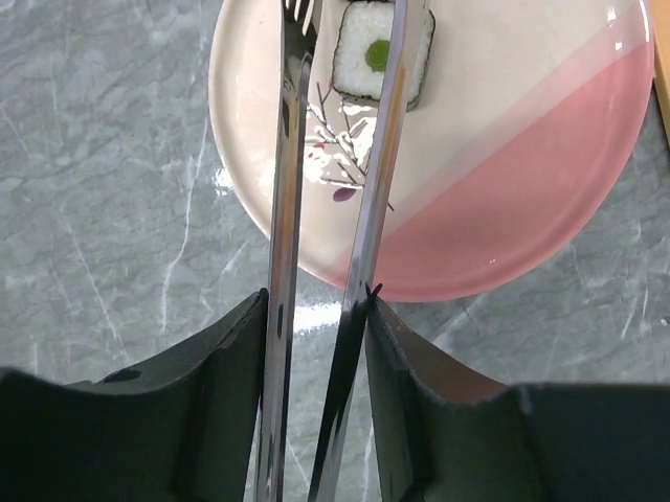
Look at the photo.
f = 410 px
[INFO] farther from lens, point (372, 19) or point (669, 200): point (669, 200)
[INFO] point (348, 74)–point (372, 19) distance: 2.5 centimeters
[INFO] measured depth of point (348, 74): 18.4 centimeters
